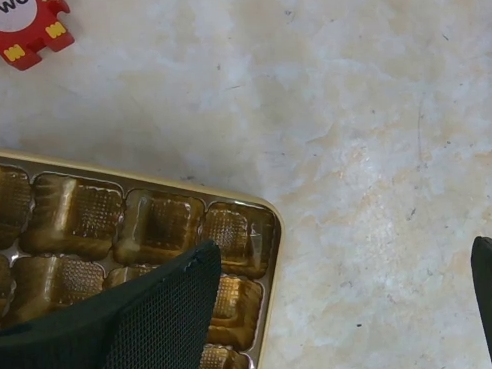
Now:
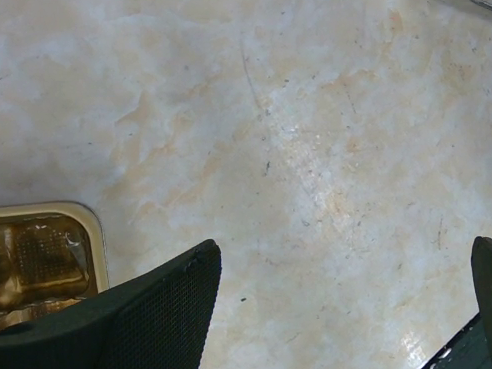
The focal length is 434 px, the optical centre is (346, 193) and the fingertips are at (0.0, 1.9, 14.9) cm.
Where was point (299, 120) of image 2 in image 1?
[449, 179]
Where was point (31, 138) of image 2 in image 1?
[243, 138]
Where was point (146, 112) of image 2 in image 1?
[332, 140]
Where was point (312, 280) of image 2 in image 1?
[420, 326]
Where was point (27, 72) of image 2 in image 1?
[257, 86]
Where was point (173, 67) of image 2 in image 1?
[363, 108]
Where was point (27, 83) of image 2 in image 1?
[254, 94]
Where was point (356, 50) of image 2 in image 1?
out of view
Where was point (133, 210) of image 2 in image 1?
[297, 219]
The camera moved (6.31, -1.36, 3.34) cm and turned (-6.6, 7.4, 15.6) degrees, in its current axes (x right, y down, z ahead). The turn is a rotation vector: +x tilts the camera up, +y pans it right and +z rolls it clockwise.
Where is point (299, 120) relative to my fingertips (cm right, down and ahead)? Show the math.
Same point in image 1: (449, 179)
Lens distortion: small
Corrected for the turn = (449, 179) rotated by (6.6, -7.4, -15.6) degrees = (379, 110)
Shift in x = 379 - 299 = 80 px
Pixels from centre = 379 - 346 = 33 px
Depth = (focal length * move right - pixels from centre * move ahead) / shift = (434 * 6.31 - 33 * 3.34) / 80 = (2738.54 - 110.22) / 80 = 2628.32 / 80 = 32.9 cm
Right of the camera = (x - centre x) * depth / focal length = (299 - 346) * 32.9 / 434 = -3.6 cm
Down from the camera = (y - centre y) * depth / focal length = (120 - 193) * 32.9 / 434 = -5.5 cm
From the fingertips = (right, down, depth) - fingertips = (-3.6, -5.5, 32.9) - (0.0, 1.9, 14.9) = (-3.6, -7.4, 18.0) cm
If I closed now, would that point be between the fingertips? no
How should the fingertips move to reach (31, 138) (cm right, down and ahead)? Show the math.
Same point in image 1: (243, 138)
Lens distortion: small
Corrected for the turn = (243, 138) rotated by (6.6, -7.4, -15.6) degrees = (161, 123)
Shift in x = 161 - 31 = 130 px
Pixels from centre = 161 - 346 = -185 px
Depth = (focal length * move right - pixels from centre * move ahead) / shift = (434 * 6.31 - (-185) * 3.34) / 130 = (2738.54 - (-617.9)) / 130 = 3356.44 / 130 = 25.8 cm
Right of the camera ~ -19.0 cm
Down from the camera ~ -3.3 cm
From the fingertips = (right, down, depth) - fingertips = (-19.0, -3.3, 25.8) - (0.0, 1.9, 14.9) = (-19.0, -5.2, 10.9) cm
If I closed now, would that point be between the fingertips? no
